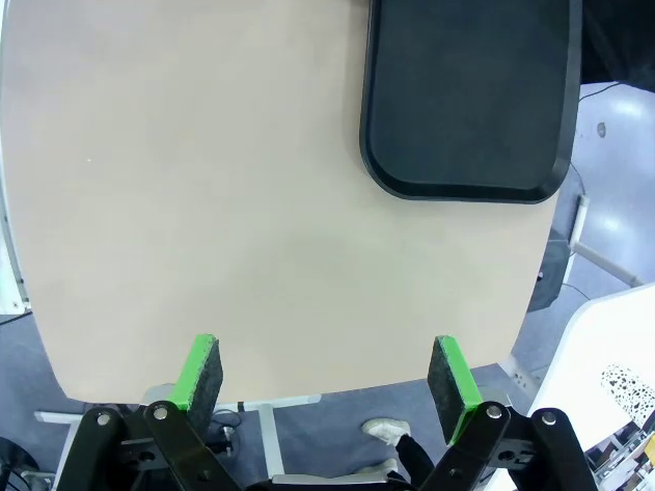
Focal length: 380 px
The additional distance from the camera to pixel (410, 411), beyond pixel (328, 217), is 144.0 centimetres.
Relative to the camera, pixel (306, 249) sits at a depth of 34.9 centimetres.
From the camera's viewpoint, the closer of pixel (468, 208) and pixel (317, 25) is pixel (317, 25).
The camera sees pixel (342, 467) at a depth of 184.9 centimetres.
Pixel (410, 127) has a depth from the camera of 32.5 centimetres.
Straight-line distance, pixel (410, 127) to pixel (410, 411): 178.5 centimetres.
The straight-line distance between pixel (342, 467) and pixel (328, 217) is 197.1 centimetres.
